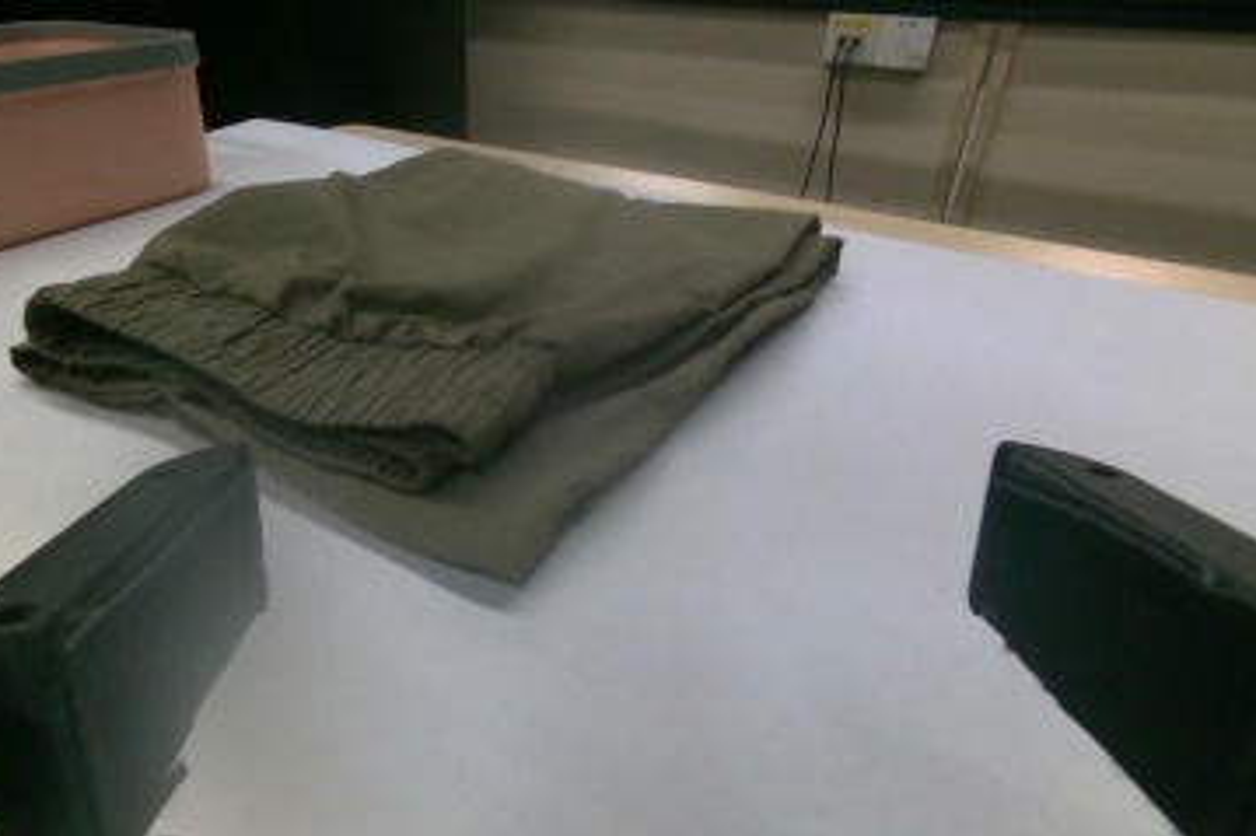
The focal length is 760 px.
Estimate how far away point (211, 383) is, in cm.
25.0
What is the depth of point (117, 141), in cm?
43.0
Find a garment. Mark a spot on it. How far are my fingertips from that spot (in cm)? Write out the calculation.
Where the fingertips would meet: at (608, 463), depth ~ 11.2 cm
Garment: at (383, 271), depth ~ 30.5 cm
Ahead = object depth - fingertip depth = 30.5 - 11.2 = 19.3 cm
Right of the fingertips ~ -7.5 cm
Down from the fingertips ~ -6.6 cm
Distance = sqrt(ahead**2 + right**2 + down**2) = sqrt(19.3**2 + (-7.5)**2 + (-6.6)**2) = 21.7 cm
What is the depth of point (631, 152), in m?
1.60
